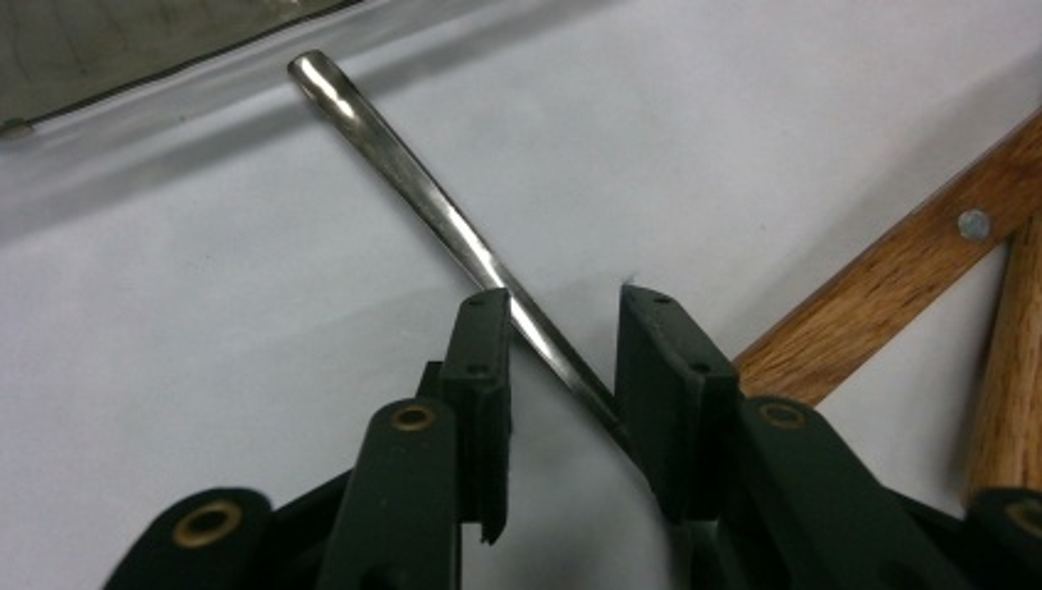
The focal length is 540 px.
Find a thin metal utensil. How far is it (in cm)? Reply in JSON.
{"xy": [328, 87], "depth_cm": 12.4}
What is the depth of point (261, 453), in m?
0.106
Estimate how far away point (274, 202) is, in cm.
11.8
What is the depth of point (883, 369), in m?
0.112
